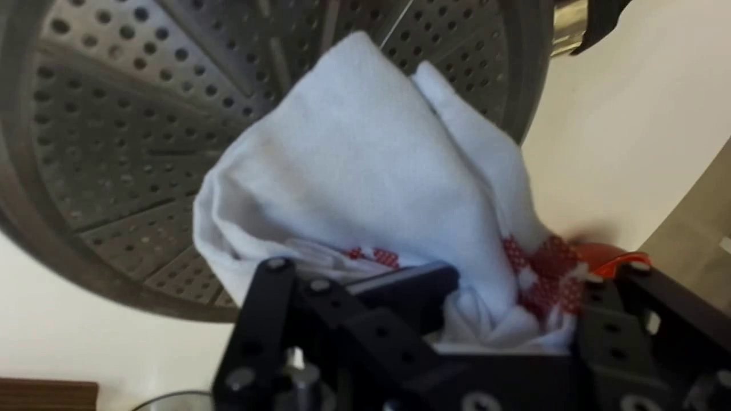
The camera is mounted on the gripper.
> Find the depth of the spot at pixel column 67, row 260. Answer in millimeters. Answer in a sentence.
Seen from the camera, the spot at pixel column 67, row 260 lies at a depth of 179 millimetres.
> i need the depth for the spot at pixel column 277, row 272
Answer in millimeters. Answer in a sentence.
The spot at pixel column 277, row 272 sits 124 millimetres from the camera.
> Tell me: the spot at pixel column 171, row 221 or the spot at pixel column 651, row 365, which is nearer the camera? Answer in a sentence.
Checking the spot at pixel column 171, row 221 against the spot at pixel column 651, row 365, the one with less depth is the spot at pixel column 651, row 365.
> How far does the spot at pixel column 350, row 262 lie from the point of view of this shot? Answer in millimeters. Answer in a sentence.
The range from the camera to the spot at pixel column 350, row 262 is 140 millimetres.
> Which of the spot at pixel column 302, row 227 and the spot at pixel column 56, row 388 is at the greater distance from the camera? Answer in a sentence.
As for the spot at pixel column 302, row 227 and the spot at pixel column 56, row 388, the farther away is the spot at pixel column 56, row 388.
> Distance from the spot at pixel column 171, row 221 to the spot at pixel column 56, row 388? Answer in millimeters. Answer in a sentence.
The segment joining the spot at pixel column 56, row 388 and the spot at pixel column 171, row 221 has a length of 213 millimetres.
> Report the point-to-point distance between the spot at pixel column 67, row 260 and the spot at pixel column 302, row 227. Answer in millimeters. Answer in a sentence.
The actual distance between the spot at pixel column 67, row 260 and the spot at pixel column 302, row 227 is close to 113 millimetres.
